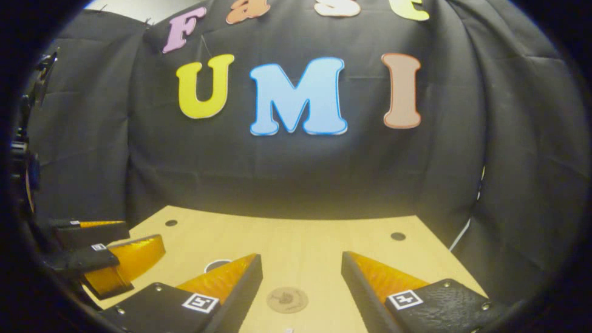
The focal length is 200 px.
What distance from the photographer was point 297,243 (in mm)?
566

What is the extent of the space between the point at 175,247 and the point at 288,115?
0.632 metres

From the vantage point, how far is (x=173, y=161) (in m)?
0.789

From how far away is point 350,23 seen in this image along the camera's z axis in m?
0.535

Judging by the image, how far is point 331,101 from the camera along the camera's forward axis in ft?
2.020

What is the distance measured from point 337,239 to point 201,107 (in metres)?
0.778

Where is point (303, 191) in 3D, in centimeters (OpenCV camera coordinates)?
(2.9, 10.3, 71.8)

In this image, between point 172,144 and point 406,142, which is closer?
point 406,142

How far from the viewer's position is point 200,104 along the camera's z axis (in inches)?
28.36

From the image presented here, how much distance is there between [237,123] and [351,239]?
0.623 metres

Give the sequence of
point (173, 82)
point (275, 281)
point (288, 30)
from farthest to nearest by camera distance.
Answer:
point (173, 82) > point (288, 30) > point (275, 281)

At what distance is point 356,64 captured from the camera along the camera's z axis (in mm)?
572

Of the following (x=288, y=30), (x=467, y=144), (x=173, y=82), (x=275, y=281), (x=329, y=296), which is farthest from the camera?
(x=173, y=82)

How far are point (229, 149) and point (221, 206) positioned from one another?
0.952ft

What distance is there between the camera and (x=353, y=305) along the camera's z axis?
0.305 metres

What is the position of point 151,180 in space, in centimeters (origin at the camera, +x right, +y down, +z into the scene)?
(-76.5, 8.3, 82.7)

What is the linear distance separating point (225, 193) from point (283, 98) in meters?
0.494

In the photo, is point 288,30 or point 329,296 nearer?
point 329,296

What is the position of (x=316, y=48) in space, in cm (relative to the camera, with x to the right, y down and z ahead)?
(6.9, -48.7, 59.0)

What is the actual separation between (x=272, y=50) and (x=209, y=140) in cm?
47.8

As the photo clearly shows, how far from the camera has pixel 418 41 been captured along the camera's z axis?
1.592 feet

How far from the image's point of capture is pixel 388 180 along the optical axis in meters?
0.646

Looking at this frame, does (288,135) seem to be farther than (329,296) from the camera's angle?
Yes
